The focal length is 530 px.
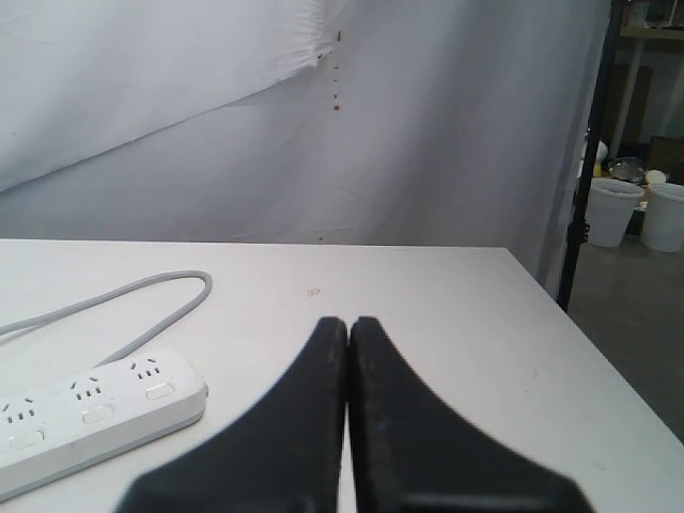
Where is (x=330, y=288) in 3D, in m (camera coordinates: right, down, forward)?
(-0.012, 0.063, 0.612)

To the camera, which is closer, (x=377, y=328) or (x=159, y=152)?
(x=377, y=328)

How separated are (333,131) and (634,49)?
250.9 centimetres

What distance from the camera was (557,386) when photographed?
1.559ft

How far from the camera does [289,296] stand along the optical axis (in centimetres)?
58.7

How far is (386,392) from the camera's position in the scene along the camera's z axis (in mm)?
83

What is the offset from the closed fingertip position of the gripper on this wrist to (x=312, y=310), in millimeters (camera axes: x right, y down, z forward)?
(-32, 48, 442)

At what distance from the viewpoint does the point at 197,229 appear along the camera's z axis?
0.96 meters

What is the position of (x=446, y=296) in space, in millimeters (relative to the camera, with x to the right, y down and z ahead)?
(122, 73, 614)

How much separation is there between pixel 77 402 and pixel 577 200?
85.3 centimetres

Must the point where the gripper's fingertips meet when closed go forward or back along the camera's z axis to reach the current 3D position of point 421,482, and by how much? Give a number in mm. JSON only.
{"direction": "back", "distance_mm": 65}

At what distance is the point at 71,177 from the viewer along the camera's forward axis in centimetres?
84.7

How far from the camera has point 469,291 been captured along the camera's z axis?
0.63 m

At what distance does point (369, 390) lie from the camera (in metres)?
0.08

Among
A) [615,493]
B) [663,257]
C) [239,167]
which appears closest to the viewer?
[615,493]

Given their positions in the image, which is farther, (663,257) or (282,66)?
(663,257)

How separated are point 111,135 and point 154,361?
536mm

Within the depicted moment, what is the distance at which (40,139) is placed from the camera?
0.80m

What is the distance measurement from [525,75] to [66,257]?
0.74 meters

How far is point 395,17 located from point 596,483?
28.49 inches

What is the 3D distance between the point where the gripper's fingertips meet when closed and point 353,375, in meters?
0.02

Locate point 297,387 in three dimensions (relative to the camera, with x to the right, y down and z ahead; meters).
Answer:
(-0.007, 0.024, 0.084)

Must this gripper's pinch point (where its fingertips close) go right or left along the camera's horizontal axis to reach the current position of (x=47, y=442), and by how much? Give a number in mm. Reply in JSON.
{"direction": "left", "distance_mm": 187}

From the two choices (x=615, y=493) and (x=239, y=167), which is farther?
(x=239, y=167)

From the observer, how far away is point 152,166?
0.88 metres

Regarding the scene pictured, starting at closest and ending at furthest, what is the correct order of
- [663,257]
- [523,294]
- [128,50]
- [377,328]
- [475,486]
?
[475,486] → [377,328] → [523,294] → [128,50] → [663,257]

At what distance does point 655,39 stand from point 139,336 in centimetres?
306.4
